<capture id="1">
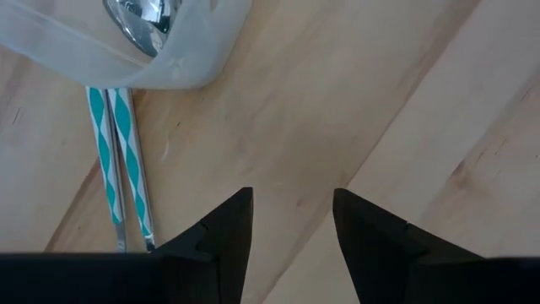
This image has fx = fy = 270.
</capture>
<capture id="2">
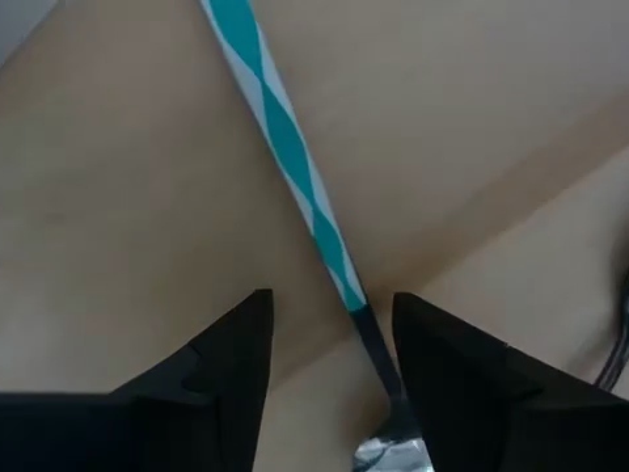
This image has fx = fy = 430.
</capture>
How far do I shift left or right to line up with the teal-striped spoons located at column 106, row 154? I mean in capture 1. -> 11 cm left
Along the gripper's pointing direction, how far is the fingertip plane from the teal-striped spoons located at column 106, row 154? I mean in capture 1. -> about 6 cm
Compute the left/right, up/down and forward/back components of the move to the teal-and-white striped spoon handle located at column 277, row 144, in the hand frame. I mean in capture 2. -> 2 cm left / 4 cm up / 0 cm forward
